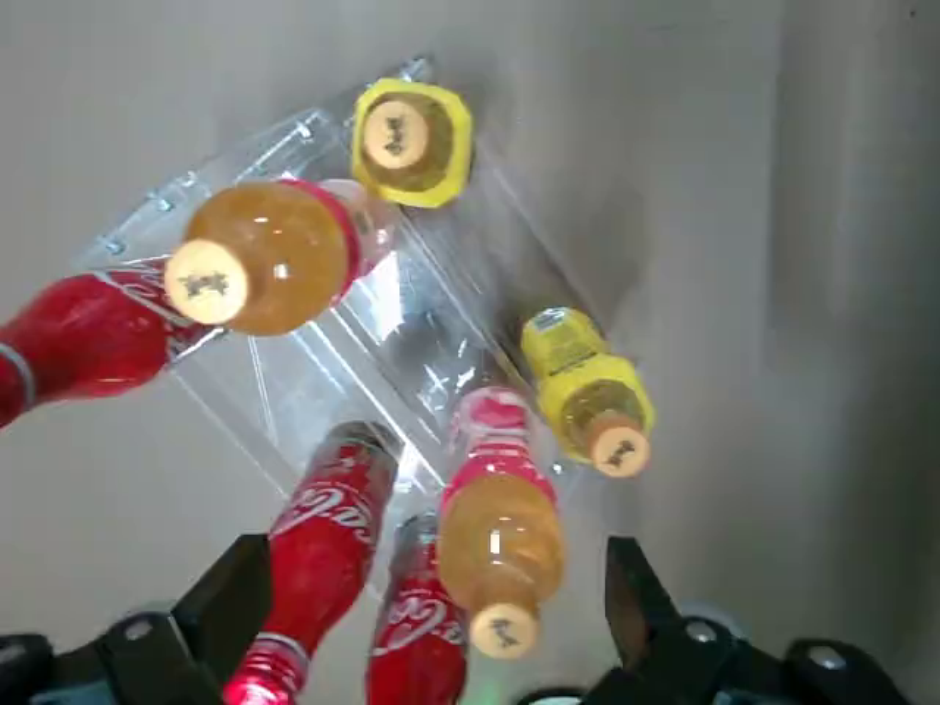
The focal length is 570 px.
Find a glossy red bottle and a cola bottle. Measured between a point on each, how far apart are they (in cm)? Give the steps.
Glossy red bottle: at (96, 337), depth ≈ 20.3 cm
Cola bottle: at (325, 535), depth ≈ 25.3 cm
Difference in the image plane ≈ 11.1 cm
Depth difference = 25.3 - 20.3 = 5.0 cm
Straight-line distance = √(difference in the image plane² + depth difference²) = √(11.1² + 5.0²) = 12.2 cm
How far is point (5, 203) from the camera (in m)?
0.47
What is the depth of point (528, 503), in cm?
28.6
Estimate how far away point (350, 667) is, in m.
0.61
